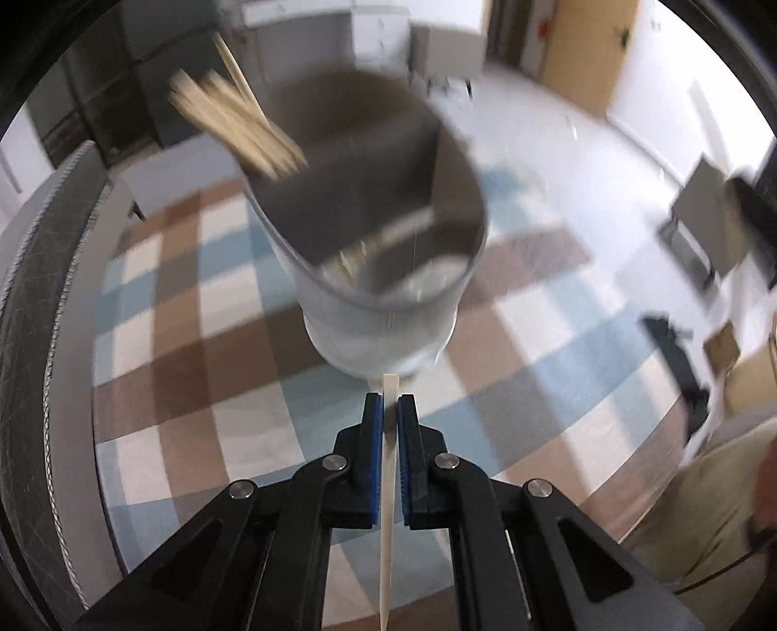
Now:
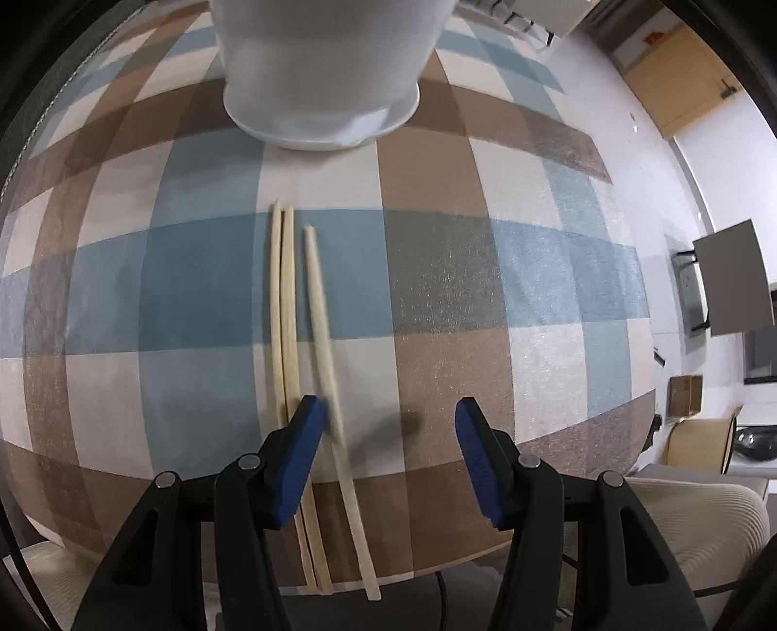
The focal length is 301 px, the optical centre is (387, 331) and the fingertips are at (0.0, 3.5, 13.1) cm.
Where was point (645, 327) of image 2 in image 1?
[652, 362]
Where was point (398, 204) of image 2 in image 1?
[475, 385]
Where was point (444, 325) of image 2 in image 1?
[527, 451]
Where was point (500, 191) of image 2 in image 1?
[529, 337]
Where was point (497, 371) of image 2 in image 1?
[567, 461]
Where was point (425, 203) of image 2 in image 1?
[490, 377]
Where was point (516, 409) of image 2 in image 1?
[586, 478]
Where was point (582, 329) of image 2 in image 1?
[611, 398]
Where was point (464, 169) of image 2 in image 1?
[502, 334]
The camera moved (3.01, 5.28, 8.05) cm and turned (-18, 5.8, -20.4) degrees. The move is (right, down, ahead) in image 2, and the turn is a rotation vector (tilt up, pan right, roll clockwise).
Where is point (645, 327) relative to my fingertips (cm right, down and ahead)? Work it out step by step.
In image 1: (652, 362)
Lens distortion: too large to triangulate
Depth by eye: about 18.0 cm
Right of the camera: about 21.3 cm
Down from the camera: about -0.4 cm
From the fingertips = (right, down, depth) - fingertips = (21.3, -0.4, 18.0) - (0.0, 3.5, 13.1) = (21.3, -3.9, 4.9) cm
Between the fingers? no
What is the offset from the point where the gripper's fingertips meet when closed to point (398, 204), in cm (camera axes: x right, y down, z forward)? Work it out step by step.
In image 1: (475, 385)
Lens distortion: too large to triangulate
Depth by eye: about 13.9 cm
Right of the camera: about 0.5 cm
Down from the camera: about -6.3 cm
From the fingertips = (right, down, depth) - fingertips = (0.5, -6.3, 13.9) - (0.0, 3.5, 13.1) = (0.5, -9.8, 0.8) cm
Between the fingers? no
